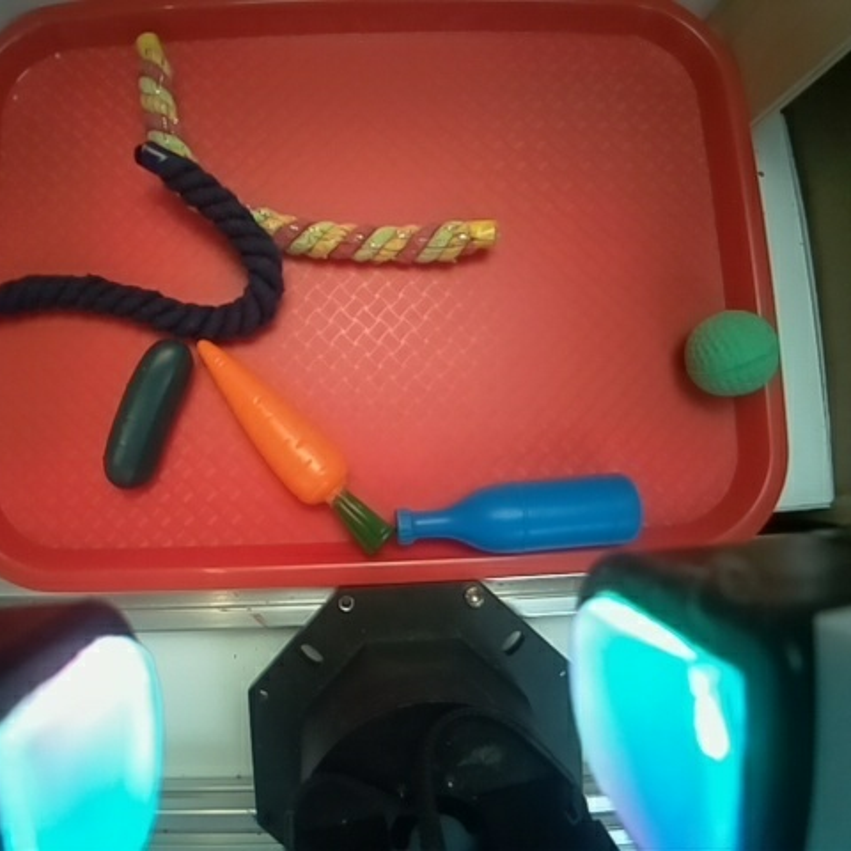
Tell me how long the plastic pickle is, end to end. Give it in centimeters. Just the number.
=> 7
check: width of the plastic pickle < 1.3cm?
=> No
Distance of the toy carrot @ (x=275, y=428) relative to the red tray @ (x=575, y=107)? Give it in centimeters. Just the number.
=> 23
